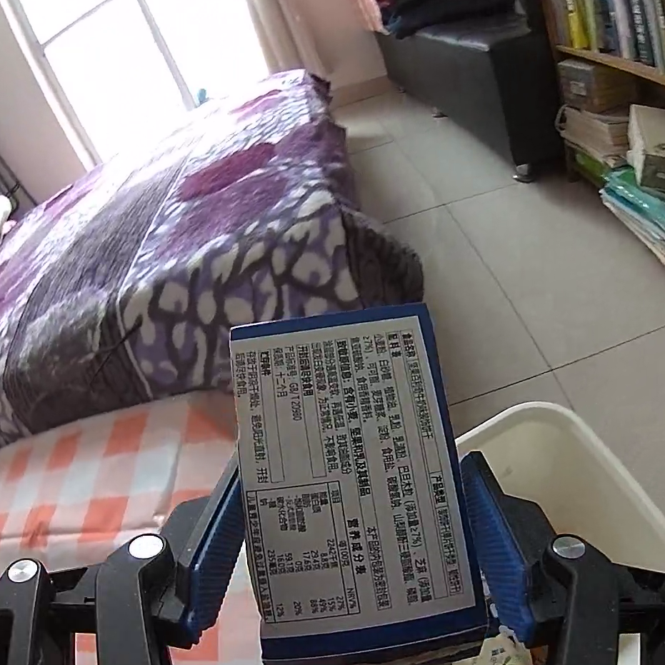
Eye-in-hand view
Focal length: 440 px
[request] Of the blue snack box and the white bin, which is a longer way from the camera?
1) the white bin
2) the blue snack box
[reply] 1
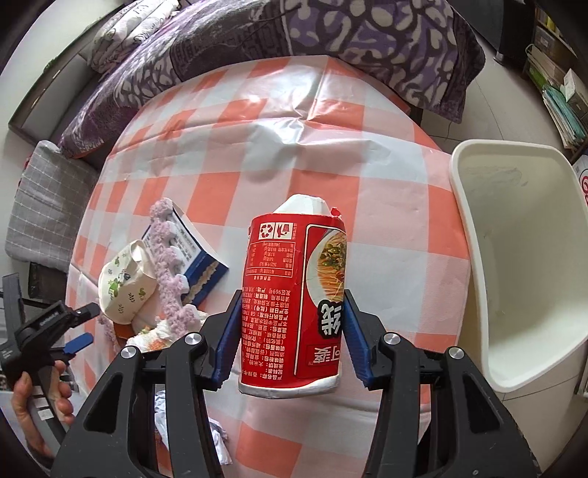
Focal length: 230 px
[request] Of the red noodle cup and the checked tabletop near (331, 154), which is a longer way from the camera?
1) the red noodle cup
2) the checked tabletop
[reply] 2
